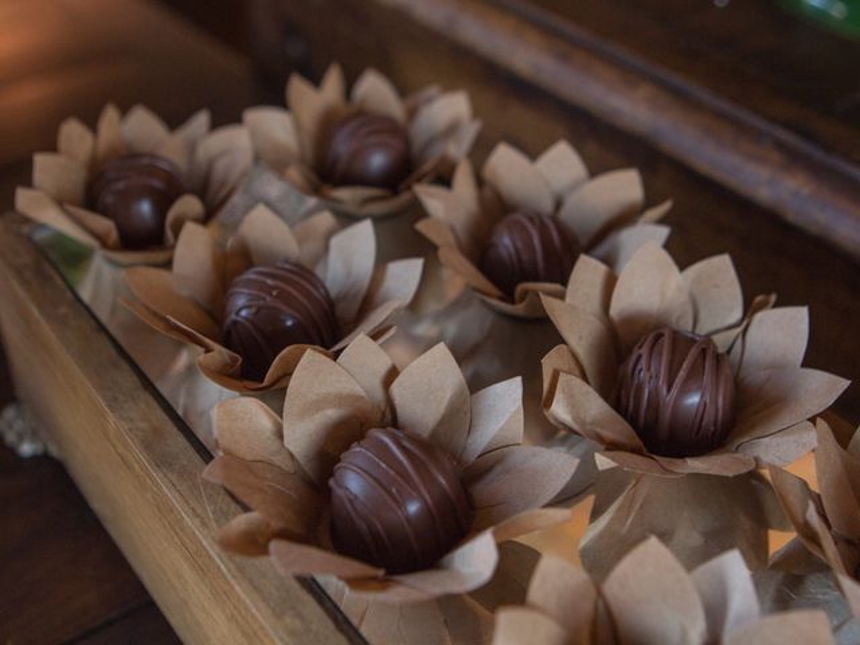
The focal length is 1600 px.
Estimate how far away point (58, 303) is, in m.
0.405
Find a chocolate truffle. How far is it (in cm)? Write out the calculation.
Position in the image: (398, 501)
Opposite edges: (348, 450), (445, 552)
Span in the image = sqrt((445 - 348)^2 + (552 - 450)^2) = 141 px
Actual span: about 2.9 cm
Depth = focal length * actual span / span in the image = 1600 * 2.9 / 141 = 32.9 cm
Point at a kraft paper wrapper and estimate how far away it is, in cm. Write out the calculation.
Position in the image: (355, 409)
Opposite edges: (212, 462), (575, 468)
Span in the image = sqrt((575 - 212)^2 + (468 - 462)^2) = 363 px
Actual span: about 7.8 cm
Depth = focal length * actual span / span in the image = 1600 * 7.8 / 363 = 34.4 cm
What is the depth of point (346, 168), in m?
0.446
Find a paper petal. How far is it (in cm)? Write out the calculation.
Position in the image: (324, 414)
Opposite edges: (320, 485), (327, 358)
Span in the image = sqrt((327 - 320)^2 + (485 - 358)^2) = 127 px
Actual span: about 2.8 cm
Depth = focal length * actual span / span in the image = 1600 * 2.8 / 127 = 35.3 cm
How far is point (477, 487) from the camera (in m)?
0.342
